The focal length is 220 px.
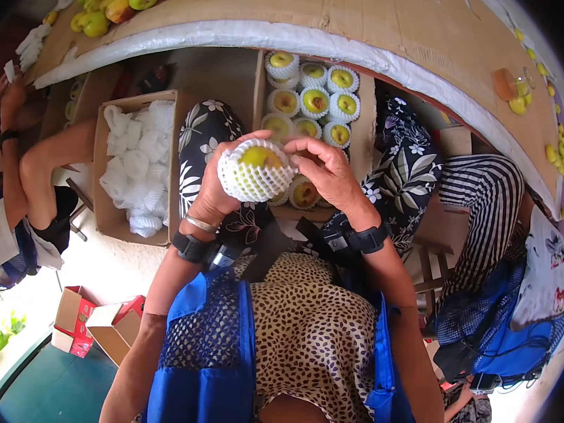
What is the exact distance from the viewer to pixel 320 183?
262 mm

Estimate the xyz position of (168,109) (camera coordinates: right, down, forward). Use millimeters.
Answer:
(-286, -266, 455)

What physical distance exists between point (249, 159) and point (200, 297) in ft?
0.554

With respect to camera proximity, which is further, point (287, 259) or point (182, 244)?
point (287, 259)

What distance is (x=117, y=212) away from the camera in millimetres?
525

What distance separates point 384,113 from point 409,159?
160mm

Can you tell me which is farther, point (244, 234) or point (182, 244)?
point (244, 234)

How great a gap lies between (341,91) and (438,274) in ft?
2.459

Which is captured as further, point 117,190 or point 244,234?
point 117,190

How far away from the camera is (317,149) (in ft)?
0.879

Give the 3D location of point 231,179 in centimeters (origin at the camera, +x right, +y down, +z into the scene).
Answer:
(-5.9, -3.7, 24.6)

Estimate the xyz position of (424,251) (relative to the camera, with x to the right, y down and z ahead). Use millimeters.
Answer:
(542, 145, 681)

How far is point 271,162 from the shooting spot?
256mm

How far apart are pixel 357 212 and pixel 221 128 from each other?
0.275 m

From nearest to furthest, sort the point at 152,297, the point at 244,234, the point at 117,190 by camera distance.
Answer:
the point at 152,297
the point at 244,234
the point at 117,190

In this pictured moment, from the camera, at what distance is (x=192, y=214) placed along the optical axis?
27.2 cm

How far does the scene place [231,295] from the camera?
0.704 feet

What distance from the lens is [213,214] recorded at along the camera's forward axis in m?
0.284

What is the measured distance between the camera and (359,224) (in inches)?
11.11

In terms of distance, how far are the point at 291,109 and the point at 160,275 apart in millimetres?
466

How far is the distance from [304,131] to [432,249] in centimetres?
65.5

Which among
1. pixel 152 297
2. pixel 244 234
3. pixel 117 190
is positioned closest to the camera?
pixel 152 297

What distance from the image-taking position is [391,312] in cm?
24.6
